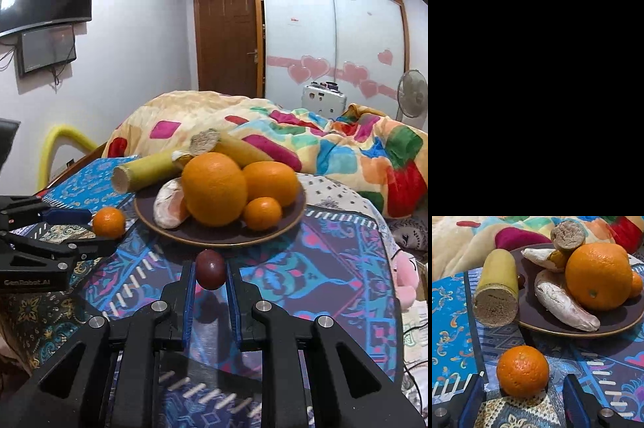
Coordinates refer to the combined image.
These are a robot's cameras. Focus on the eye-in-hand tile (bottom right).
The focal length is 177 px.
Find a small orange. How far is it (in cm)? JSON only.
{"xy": [522, 370], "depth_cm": 11.0}
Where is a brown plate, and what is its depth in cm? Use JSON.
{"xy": [581, 333], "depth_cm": 13.5}
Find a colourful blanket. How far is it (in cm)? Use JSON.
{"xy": [466, 234], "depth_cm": 41.8}
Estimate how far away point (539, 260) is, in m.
0.15
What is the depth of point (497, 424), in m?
0.11
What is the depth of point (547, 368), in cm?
11.9
